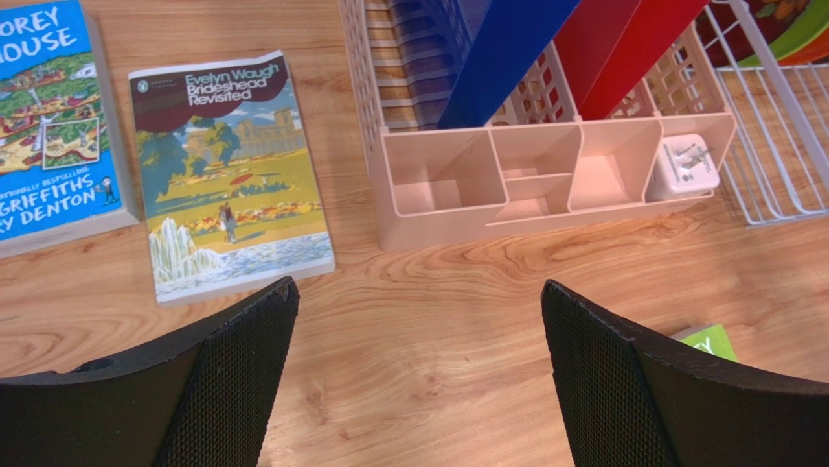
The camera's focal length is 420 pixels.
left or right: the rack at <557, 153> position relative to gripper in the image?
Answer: right
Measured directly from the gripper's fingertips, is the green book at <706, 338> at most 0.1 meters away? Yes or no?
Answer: no
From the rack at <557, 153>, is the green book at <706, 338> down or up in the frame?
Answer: down
